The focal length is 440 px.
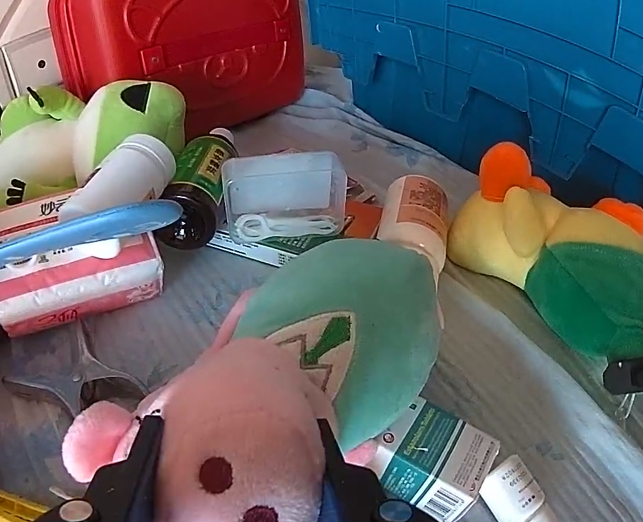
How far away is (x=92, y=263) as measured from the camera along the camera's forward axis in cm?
24.4

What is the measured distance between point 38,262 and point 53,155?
143 millimetres

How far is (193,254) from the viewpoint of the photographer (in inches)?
13.02

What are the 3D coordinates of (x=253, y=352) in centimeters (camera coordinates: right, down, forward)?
(-1.9, 2.6, 12.0)

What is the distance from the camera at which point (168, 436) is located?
0.09 meters

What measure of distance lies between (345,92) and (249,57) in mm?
161

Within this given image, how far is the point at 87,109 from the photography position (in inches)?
12.32

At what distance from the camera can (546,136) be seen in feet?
1.02

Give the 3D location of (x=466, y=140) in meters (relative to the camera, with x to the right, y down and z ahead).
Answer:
(0.147, -0.121, 0.405)

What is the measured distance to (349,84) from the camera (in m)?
0.62

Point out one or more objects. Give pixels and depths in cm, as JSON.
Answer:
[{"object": "pig toy", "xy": [269, 406], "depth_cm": 9.7}, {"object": "small white bottle", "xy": [520, 501], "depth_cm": 16.4}, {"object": "medicine box", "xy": [433, 460], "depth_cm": 17.2}]

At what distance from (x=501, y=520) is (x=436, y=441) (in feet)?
0.18

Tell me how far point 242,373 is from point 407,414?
110 mm

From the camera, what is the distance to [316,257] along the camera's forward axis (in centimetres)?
17.2

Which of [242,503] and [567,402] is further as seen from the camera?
[567,402]

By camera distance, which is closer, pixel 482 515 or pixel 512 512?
pixel 512 512

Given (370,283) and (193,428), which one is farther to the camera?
(370,283)

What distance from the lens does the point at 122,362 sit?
0.25 metres
